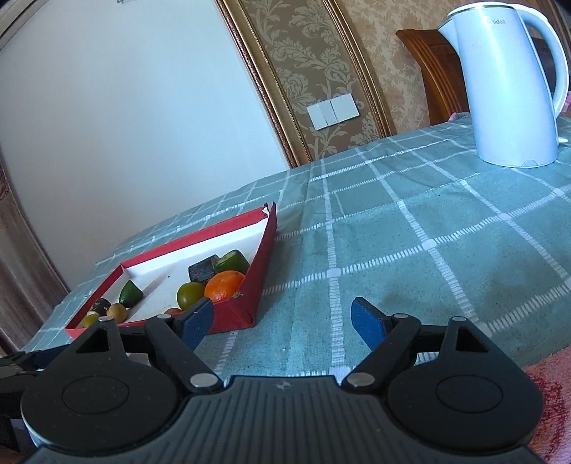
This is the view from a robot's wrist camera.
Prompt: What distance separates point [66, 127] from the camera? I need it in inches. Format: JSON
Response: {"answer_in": 30.3}

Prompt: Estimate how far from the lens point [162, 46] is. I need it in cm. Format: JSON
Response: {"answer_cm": 73.5}

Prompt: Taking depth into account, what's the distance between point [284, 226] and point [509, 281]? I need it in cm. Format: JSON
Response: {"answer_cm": 29.0}

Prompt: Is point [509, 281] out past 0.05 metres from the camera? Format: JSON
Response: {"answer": true}

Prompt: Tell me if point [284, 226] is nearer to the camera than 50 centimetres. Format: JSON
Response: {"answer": true}

